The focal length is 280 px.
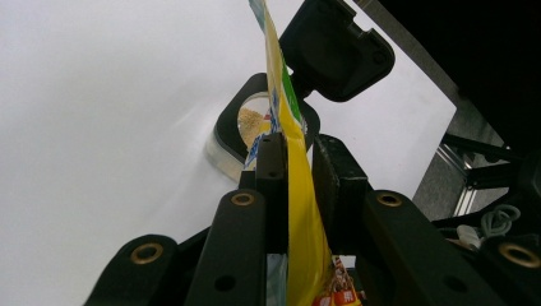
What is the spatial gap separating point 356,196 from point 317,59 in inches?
5.98

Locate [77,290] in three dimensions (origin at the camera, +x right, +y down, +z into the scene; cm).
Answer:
(-15.5, 11.1, 22.1)

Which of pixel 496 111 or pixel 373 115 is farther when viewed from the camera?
pixel 496 111

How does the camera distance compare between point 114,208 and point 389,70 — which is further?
point 114,208

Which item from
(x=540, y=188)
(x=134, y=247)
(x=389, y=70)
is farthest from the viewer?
(x=540, y=188)

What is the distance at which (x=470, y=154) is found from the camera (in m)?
1.422

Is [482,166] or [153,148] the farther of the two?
[482,166]

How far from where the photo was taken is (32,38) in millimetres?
248

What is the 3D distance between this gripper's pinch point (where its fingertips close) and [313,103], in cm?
24.0

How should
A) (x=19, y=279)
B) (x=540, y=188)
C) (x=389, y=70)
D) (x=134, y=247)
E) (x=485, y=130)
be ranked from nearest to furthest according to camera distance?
(x=134, y=247) < (x=389, y=70) < (x=19, y=279) < (x=540, y=188) < (x=485, y=130)

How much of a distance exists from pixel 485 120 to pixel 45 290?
1587 millimetres

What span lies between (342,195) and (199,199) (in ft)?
0.696

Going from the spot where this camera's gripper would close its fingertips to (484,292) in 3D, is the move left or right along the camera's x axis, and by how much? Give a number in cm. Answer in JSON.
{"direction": "right", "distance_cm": 2.7}

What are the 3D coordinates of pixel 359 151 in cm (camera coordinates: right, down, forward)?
(11.3, -0.2, 34.7)

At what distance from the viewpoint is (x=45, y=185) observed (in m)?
0.228

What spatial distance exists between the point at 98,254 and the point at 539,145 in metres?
1.565

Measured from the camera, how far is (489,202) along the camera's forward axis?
1384 mm

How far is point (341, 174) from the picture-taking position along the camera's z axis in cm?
8.0

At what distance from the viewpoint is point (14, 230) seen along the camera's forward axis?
0.215 meters

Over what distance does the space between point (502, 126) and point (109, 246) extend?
154.1cm

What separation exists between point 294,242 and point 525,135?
60.05 inches

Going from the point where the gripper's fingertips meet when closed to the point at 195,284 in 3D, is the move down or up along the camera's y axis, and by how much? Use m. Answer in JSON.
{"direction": "down", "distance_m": 0.017}

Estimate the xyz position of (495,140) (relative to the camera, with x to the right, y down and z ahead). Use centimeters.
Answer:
(114.3, -5.8, 138.1)

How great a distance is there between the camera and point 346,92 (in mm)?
216

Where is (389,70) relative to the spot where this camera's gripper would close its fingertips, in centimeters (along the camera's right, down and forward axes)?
(6.9, -6.1, 7.0)

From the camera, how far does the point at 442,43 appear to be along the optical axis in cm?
111.1

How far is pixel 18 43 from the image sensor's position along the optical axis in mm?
243
